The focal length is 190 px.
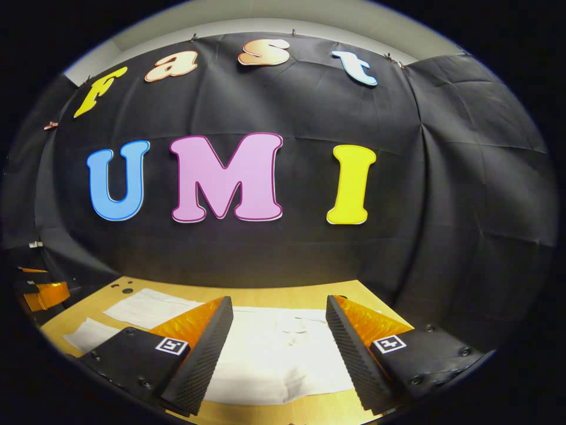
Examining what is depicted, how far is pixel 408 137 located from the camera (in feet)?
2.15

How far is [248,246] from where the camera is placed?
648 mm

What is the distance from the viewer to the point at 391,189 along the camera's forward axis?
0.68 m

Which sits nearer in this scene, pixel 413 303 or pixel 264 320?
pixel 264 320

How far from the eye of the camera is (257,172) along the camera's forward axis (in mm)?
586

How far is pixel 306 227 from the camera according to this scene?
25.82 inches

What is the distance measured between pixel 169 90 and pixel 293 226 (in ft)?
2.57

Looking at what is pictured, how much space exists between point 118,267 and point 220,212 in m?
0.64

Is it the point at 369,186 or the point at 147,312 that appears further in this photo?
the point at 369,186

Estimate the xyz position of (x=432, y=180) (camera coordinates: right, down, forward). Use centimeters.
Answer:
(68.9, -16.9, 65.5)

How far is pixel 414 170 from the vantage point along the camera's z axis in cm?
68.2

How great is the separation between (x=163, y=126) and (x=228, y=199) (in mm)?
413

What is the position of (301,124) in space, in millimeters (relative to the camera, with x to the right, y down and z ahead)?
(67, -347, 588)

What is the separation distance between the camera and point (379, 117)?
621 mm

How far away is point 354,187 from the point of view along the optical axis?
0.64 m

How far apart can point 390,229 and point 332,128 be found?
0.52 m
